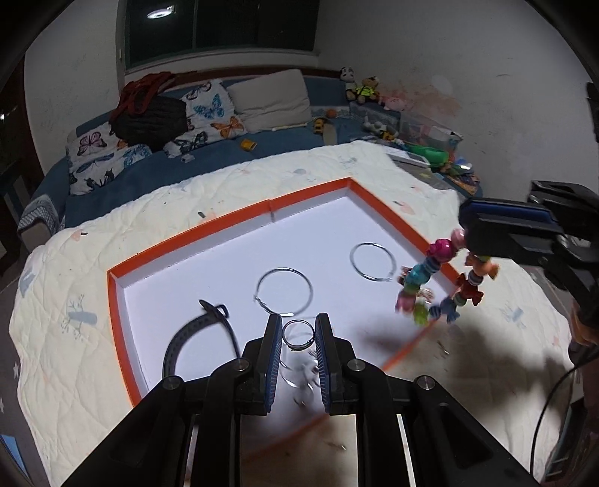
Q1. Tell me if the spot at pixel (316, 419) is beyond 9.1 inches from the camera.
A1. no

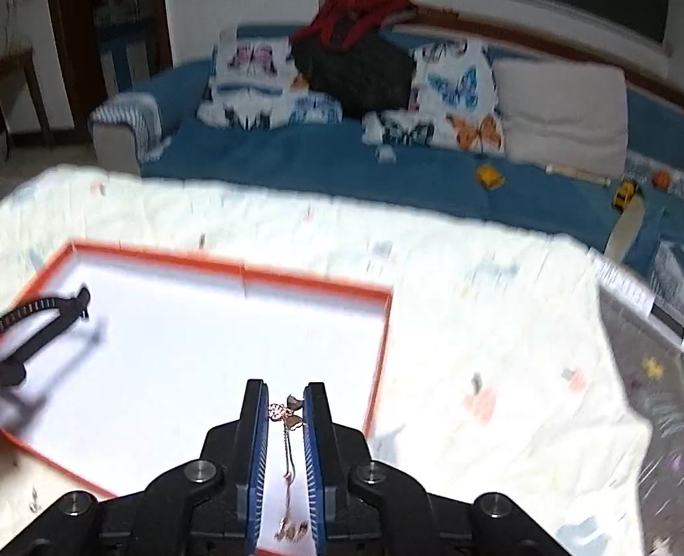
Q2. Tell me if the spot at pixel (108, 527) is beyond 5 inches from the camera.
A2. no

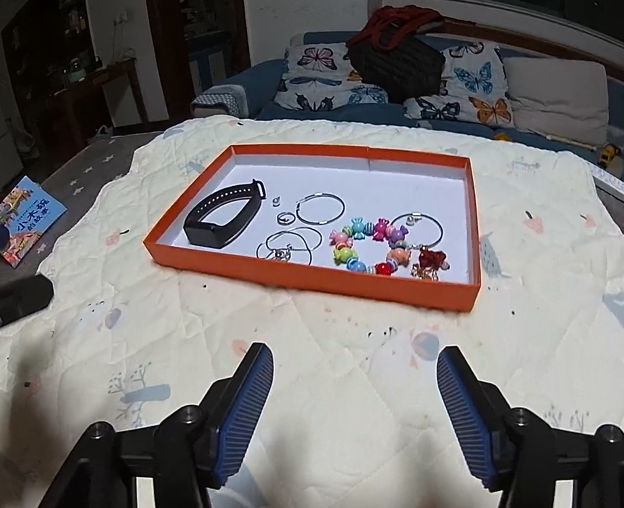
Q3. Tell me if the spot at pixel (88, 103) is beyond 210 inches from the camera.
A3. no

